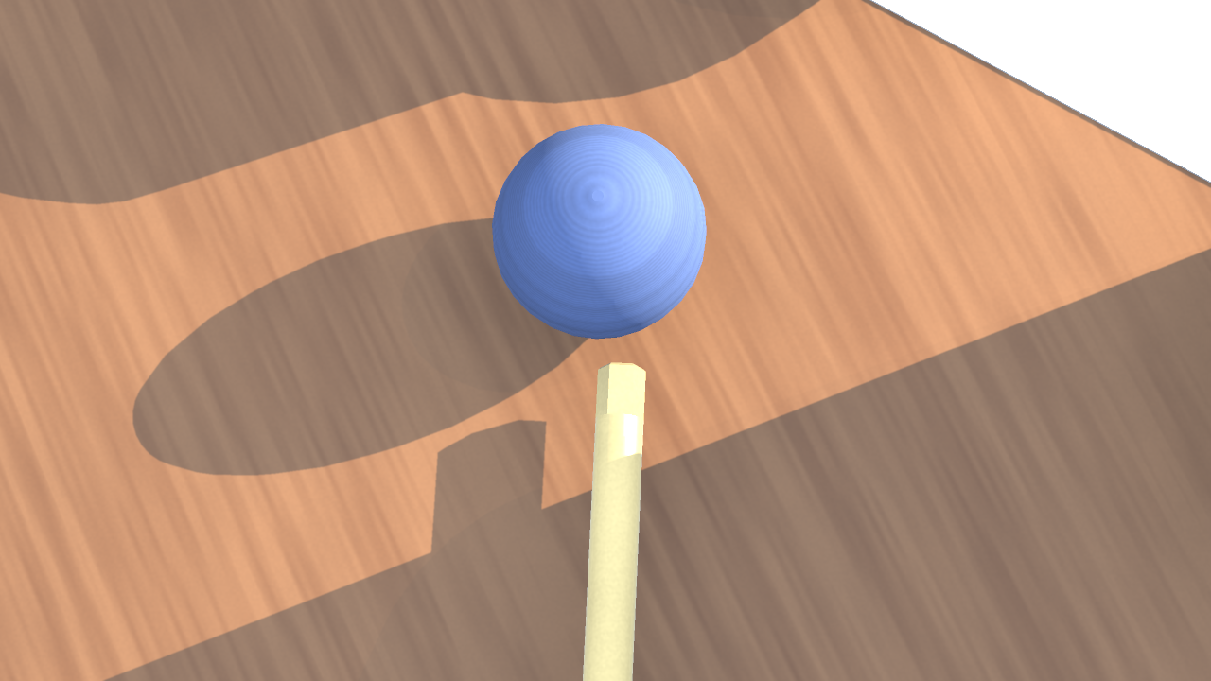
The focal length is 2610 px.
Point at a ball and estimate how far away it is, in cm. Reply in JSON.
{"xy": [599, 231], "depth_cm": 46.5}
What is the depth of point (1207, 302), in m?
0.50
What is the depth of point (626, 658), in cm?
46.7
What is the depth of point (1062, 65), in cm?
51.4
